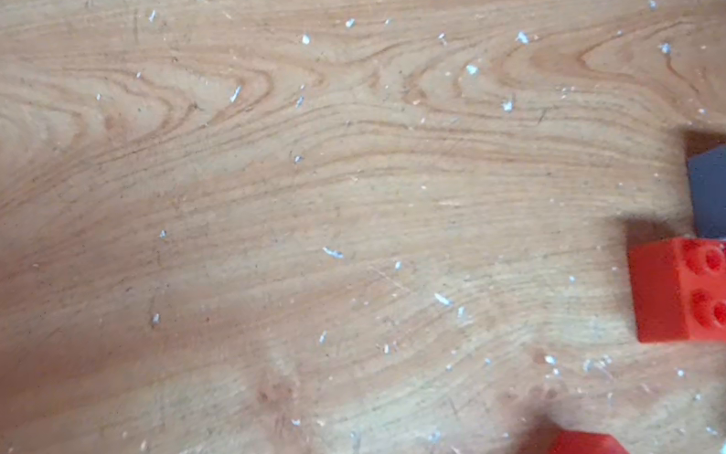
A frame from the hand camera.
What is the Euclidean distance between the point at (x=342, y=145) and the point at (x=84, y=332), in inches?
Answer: 4.0in
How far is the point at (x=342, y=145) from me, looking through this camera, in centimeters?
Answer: 21.2cm
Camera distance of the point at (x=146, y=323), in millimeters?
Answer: 169mm
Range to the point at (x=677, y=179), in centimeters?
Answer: 27.2cm
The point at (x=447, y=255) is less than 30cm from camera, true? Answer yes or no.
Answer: yes
